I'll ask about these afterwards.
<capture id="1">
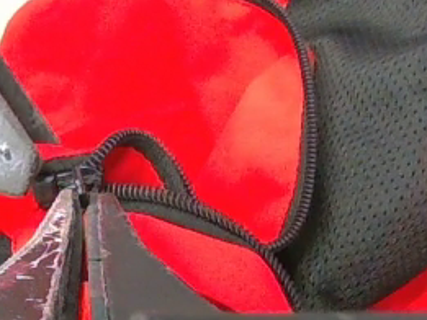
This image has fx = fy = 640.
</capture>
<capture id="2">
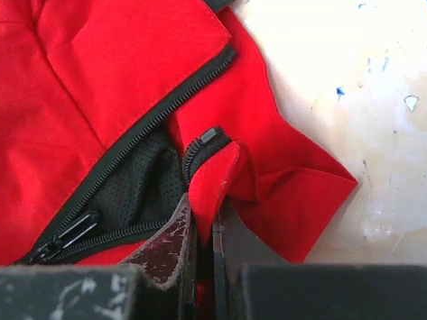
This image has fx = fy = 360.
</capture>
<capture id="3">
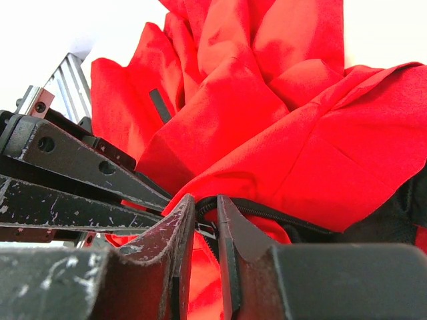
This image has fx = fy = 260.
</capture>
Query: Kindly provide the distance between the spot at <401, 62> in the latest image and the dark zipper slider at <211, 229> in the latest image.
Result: 0.248m.
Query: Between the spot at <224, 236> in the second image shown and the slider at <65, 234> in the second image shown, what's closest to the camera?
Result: The spot at <224, 236> in the second image shown.
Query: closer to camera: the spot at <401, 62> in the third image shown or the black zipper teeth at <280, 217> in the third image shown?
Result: The black zipper teeth at <280, 217> in the third image shown.
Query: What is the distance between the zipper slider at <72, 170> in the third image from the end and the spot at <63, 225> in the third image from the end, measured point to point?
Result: 0.054m.
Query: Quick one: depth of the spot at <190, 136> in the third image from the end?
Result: 0.246m.
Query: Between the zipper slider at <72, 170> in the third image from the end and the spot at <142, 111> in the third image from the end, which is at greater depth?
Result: The spot at <142, 111> in the third image from the end.
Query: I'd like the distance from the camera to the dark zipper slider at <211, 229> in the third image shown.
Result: 0.151m.
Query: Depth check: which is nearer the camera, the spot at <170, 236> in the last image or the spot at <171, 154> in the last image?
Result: The spot at <170, 236> in the last image.
